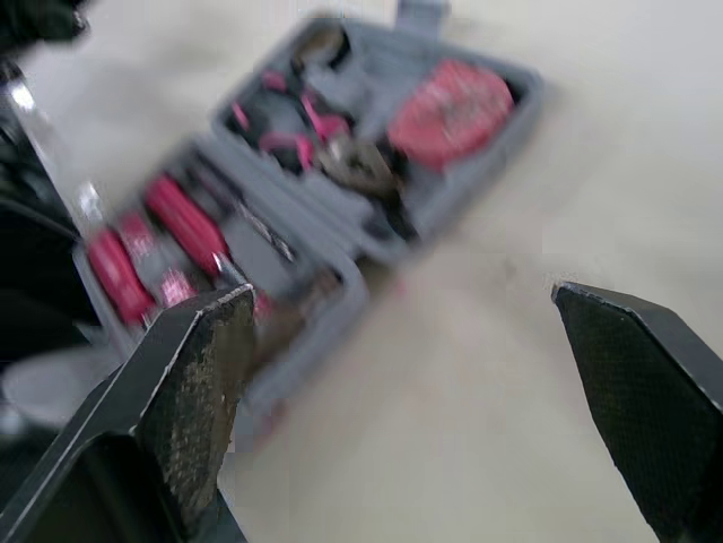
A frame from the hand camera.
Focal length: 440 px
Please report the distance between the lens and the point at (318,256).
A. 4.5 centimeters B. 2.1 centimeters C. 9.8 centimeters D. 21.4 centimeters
D. 21.4 centimeters
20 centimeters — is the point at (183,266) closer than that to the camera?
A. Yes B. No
B. No
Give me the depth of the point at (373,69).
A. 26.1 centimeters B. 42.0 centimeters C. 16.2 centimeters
A. 26.1 centimeters
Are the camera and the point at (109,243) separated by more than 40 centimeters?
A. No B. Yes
A. No
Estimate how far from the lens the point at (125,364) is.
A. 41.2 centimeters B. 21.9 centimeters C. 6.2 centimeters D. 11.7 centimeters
C. 6.2 centimeters
